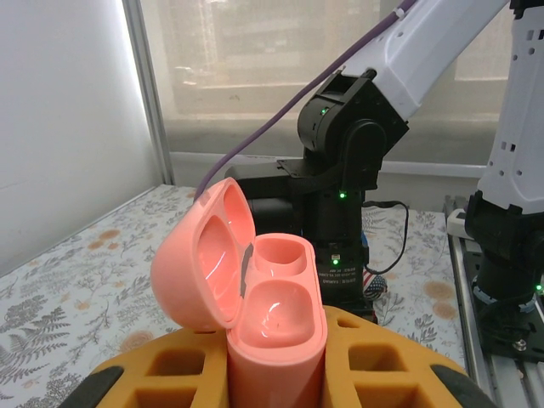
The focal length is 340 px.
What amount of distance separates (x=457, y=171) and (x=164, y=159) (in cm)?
74.3

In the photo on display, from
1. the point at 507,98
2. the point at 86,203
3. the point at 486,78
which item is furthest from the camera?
the point at 86,203

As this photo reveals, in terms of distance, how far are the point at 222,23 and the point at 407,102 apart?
66.9 cm

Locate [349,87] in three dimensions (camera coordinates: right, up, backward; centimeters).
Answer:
(6.5, 9.3, -26.6)

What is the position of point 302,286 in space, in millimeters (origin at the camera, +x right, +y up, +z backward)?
(8, -19, -78)

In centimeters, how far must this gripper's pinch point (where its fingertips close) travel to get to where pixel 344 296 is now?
21.9

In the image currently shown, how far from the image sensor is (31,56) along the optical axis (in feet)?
2.061

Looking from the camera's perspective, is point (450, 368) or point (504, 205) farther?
point (504, 205)

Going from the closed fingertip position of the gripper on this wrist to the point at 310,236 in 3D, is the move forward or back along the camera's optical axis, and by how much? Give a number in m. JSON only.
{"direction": "forward", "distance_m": 0.203}

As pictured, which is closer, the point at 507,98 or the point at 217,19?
the point at 507,98

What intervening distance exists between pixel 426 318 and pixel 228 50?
71.8cm

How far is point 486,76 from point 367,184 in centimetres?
57.7

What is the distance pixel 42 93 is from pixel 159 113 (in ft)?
0.968

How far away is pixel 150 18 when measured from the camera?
0.825 metres

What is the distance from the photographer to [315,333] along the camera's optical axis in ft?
0.224

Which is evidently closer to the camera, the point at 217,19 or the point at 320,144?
the point at 320,144

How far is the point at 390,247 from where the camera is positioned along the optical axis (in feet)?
1.875

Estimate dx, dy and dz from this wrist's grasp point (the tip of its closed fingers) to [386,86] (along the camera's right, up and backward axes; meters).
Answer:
(0.089, 0.125, -0.162)

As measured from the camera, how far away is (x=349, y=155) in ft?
0.842

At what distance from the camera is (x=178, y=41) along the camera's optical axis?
84.3 centimetres

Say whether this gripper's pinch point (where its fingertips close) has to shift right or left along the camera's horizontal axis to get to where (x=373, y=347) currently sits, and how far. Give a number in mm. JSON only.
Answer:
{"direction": "right", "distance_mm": 21}

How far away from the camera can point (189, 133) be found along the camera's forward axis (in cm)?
95.6

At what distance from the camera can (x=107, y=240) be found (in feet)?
2.157

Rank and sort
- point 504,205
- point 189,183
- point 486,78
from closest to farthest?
point 504,205
point 486,78
point 189,183

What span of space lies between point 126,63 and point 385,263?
76.2cm

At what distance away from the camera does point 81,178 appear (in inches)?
29.82

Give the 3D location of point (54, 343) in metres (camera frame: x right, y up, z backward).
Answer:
(-0.274, -0.179, -0.425)
